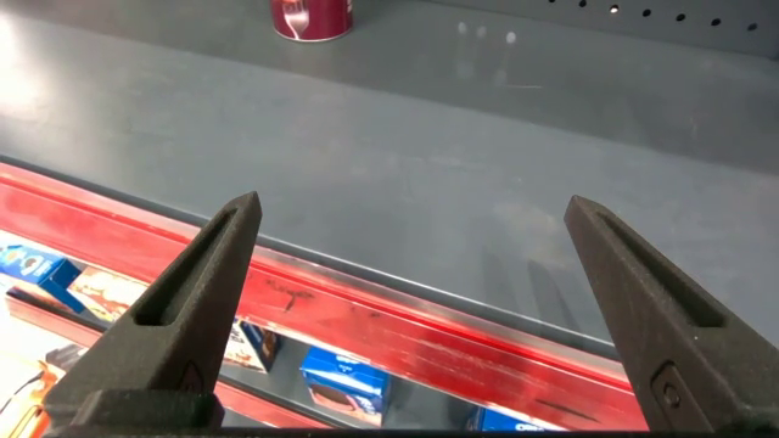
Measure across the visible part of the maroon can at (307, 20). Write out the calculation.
Real size ≈ 7.0 cm
Opposite edges: (273, 20), (352, 20)
Apparent size = 352 - 273 = 79 px
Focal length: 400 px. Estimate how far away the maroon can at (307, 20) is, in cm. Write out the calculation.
Distance from the camera = focal length × real size / apparent size = 400 × 7.0 / 79 = 35.4 cm
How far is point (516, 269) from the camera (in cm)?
20.7
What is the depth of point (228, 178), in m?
0.24
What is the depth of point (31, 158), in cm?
24.9
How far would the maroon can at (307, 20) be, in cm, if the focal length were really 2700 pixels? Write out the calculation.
Distance from the camera = focal length × real size / apparent size = 2700 × 7.0 / 79 = 239.2 cm
